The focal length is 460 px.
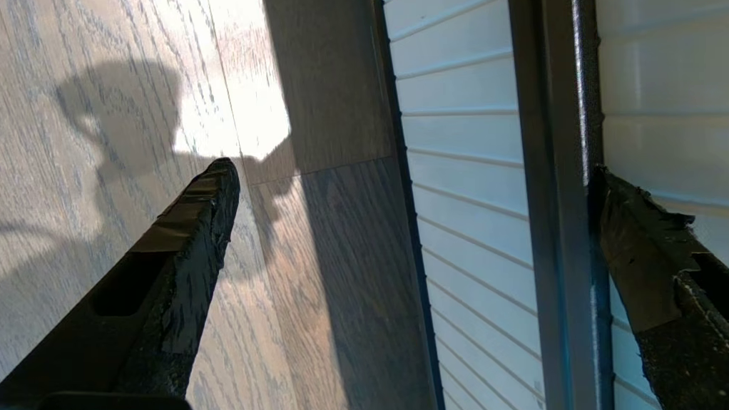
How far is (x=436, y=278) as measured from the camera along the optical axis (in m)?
0.286

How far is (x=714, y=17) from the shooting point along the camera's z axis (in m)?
0.106

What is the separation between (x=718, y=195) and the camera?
11.1 centimetres

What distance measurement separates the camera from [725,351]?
74 millimetres

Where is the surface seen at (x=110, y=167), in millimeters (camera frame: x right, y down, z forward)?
(-185, -27, 336)

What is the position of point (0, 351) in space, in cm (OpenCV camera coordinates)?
(-27.2, 11.0, 34.5)

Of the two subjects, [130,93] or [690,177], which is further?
[130,93]

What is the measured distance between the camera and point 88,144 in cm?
32.9

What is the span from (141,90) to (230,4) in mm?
90

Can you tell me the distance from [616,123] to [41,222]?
0.367 meters

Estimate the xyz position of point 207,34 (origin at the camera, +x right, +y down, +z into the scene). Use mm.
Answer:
(-115, -124, 337)

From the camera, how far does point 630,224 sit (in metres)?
0.110

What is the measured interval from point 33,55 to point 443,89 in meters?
0.276

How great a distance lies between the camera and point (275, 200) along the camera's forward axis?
0.374m

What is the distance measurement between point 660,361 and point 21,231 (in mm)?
388

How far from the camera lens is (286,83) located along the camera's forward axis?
1.177 ft

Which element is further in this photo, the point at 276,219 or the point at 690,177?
the point at 276,219

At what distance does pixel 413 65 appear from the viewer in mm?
252

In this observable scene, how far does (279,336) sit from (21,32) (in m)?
0.290

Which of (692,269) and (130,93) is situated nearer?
(692,269)

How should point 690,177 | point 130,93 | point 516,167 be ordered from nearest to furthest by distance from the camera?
1. point 690,177
2. point 516,167
3. point 130,93

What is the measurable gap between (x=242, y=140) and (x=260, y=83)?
0.046m

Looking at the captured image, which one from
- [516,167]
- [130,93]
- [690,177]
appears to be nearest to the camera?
[690,177]
